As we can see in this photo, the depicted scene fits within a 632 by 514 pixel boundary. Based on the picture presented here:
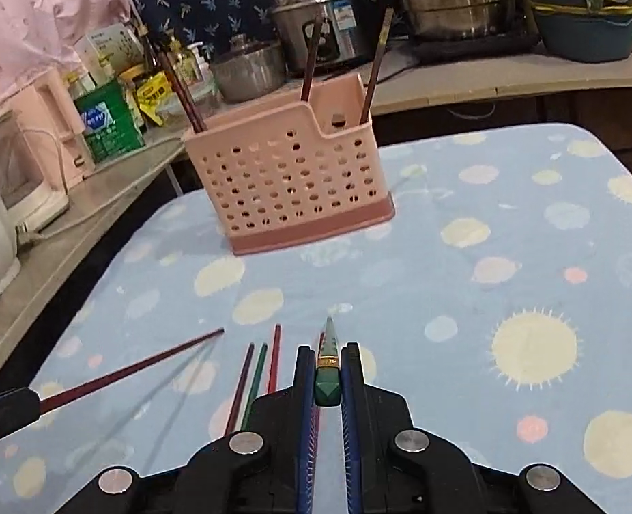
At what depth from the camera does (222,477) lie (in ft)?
0.221

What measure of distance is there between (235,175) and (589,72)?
0.635m

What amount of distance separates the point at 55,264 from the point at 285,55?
2.490 ft

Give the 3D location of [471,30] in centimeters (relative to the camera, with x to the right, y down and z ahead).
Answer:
(31.7, -46.7, 74.1)

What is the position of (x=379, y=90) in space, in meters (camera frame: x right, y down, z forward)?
(0.115, -0.304, 0.728)

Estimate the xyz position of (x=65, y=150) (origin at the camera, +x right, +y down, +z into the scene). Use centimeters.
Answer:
(-51.0, -21.5, 73.2)

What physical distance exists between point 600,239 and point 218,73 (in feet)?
2.958

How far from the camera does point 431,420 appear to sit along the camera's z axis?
0.244 metres

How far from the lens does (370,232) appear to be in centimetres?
42.9

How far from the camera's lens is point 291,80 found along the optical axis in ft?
3.286

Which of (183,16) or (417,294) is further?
(183,16)

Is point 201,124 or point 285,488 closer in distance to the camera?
point 285,488

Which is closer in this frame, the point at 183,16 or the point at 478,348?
the point at 478,348

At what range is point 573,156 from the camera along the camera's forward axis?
0.429 meters

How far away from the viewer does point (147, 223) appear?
65.0 centimetres

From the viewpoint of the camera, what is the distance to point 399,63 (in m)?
0.871

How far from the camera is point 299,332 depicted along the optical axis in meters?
0.344

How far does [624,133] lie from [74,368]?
3.344ft

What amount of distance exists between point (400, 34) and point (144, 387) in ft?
3.861

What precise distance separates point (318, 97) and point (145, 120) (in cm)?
82.7

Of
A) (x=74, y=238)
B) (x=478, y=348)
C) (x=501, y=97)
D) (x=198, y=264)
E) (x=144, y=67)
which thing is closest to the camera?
(x=478, y=348)

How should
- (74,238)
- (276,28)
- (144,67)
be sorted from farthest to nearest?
(144,67) > (276,28) > (74,238)

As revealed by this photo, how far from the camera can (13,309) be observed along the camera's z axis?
41.5cm
